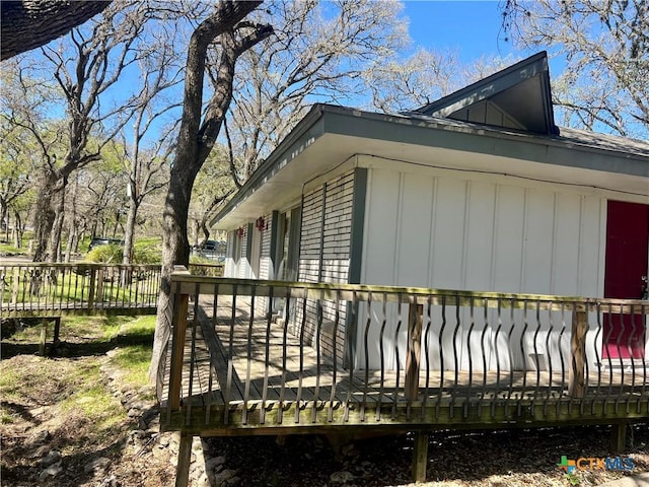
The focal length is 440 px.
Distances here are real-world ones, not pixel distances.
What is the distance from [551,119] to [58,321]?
9.65 m

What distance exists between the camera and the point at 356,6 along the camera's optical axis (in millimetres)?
16938

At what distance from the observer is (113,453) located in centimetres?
461

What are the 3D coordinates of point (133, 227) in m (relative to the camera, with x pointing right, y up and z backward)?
(-8.30, 0.68, -19.11)

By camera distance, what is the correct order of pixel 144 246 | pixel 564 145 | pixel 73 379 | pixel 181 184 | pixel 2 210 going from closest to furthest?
pixel 564 145 < pixel 181 184 < pixel 73 379 < pixel 2 210 < pixel 144 246

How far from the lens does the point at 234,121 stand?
65.1 ft

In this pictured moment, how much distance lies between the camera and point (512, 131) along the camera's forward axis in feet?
16.3

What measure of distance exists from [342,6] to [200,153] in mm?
13300

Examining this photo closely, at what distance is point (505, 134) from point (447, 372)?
96.7 inches

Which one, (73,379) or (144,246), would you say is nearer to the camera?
(73,379)

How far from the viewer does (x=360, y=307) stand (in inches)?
182

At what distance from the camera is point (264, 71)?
58.8ft

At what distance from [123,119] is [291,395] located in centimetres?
1833

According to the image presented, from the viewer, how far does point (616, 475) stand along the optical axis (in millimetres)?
3670

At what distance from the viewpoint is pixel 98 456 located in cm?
459

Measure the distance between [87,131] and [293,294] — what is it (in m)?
14.5

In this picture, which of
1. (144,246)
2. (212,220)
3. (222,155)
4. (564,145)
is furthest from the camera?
(144,246)

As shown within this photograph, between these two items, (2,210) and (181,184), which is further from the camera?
(2,210)

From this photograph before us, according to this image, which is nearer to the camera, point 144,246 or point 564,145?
point 564,145

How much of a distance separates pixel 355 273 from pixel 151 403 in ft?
10.7

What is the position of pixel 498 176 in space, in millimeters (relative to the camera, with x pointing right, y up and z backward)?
(1939, 752, -4910)

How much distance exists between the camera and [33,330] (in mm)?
10492

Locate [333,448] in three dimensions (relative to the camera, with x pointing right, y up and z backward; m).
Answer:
(0.08, -1.81, -3.89)
